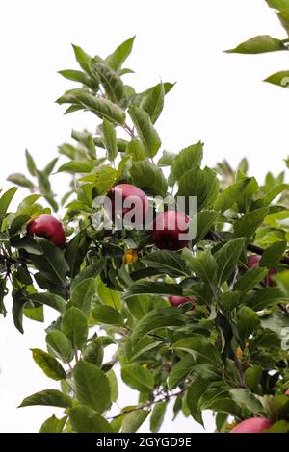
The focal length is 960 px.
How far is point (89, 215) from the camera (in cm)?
181.7
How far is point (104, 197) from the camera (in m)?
1.75
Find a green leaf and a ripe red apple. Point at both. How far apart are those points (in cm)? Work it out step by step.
Green leaf: at (259, 45), depth ≈ 160.1 cm
Ripe red apple: at (128, 202), depth ≈ 168.7 cm
Offset in the image plane ≈ 33.9 cm
Depth offset = 168.7 - 160.1 = 8.6 cm
Straight-line distance = √(offset in the image plane² + depth offset²) = √(33.9² + 8.6²) = 35.0 cm
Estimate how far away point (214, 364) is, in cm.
154.8
